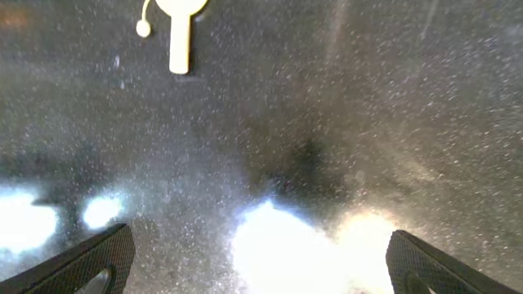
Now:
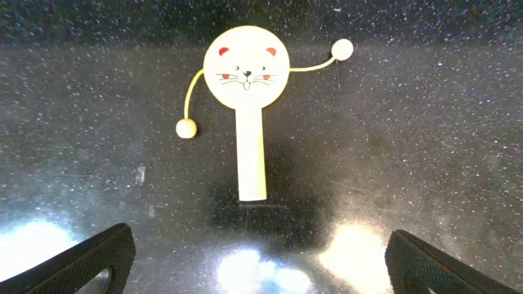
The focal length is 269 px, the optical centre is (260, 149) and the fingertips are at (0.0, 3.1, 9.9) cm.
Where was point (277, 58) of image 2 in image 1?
out of view
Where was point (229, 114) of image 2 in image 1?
[167, 21]
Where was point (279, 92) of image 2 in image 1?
[204, 3]
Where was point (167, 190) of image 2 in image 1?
[132, 72]
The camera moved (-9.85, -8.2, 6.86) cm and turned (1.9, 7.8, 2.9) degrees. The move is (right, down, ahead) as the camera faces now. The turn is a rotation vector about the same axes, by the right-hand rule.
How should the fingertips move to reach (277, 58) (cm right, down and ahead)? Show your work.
Match in image 1: out of view, so can't triangulate
Depth: about 15.4 cm
Right of the camera = (x - centre x) * depth / focal length = (277 - 260) * 15.4 / 269 = 1.0 cm
Down from the camera = (y - centre y) * depth / focal length = (58 - 149) * 15.4 / 269 = -5.2 cm
From the fingertips = (right, down, depth) - fingertips = (1.0, -5.2, 15.4) - (0.0, 3.1, 9.9) = (1.0, -8.3, 5.5) cm
Between the fingers? no
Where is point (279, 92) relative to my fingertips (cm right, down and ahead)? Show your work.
Match in image 1: (204, 3)
Lens distortion: small
Corrected for the turn = (204, 3) rotated by (-1.9, -7.8, -2.9) degrees = (158, 13)
Parallax in x = 158 - 279 = -121 px
Pixels from centre = 158 - 260 = -102 px
Depth = (focal length * move right - pixels from centre * move ahead) / parallax = (269 * (-9.85) - (-102) * 6.86) / (-121) = (-2649.65 - (-699.72)) / (-121) = -1949.93 / (-121) = 16.1 cm
Right of the camera = (x - centre x) * depth / focal length = (279 - 260) * 16.1 / 269 = 1.1 cm
Down from the camera = (y - centre y) * depth / focal length = (92 - 149) * 16.1 / 269 = -3.4 cm
From the fingertips = (right, down, depth) - fingertips = (1.1, -3.4, 16.1) - (0.0, 3.1, 9.9) = (1.1, -6.5, 6.2) cm
Between the fingers? no
